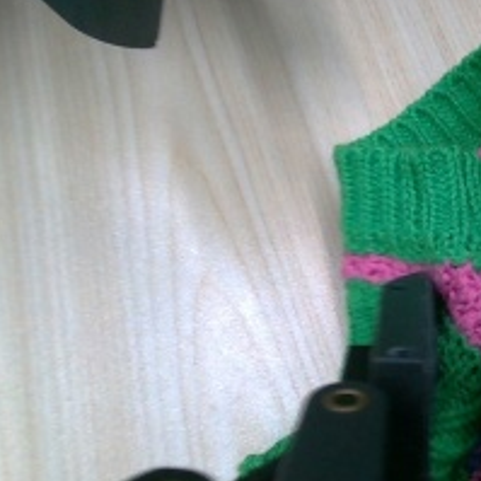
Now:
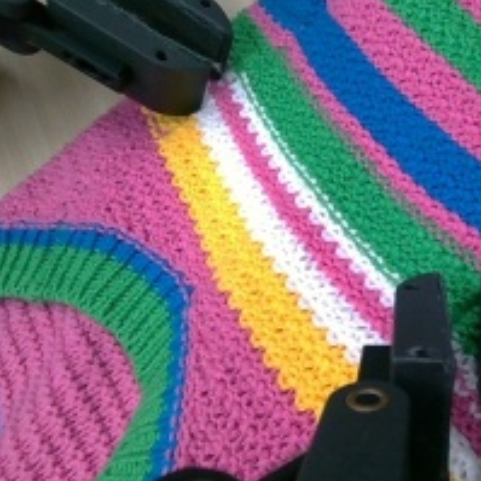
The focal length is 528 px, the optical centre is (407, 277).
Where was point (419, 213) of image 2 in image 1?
out of view
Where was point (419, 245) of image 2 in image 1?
out of view
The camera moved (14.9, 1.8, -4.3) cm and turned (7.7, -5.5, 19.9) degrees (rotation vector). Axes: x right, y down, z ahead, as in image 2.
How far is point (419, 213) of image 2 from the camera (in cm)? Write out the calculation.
In image 1: out of view, so can't triangulate
Depth ≈ 10.5 cm
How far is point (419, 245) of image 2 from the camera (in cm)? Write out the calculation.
In image 1: out of view, so can't triangulate
Depth ≈ 10.1 cm
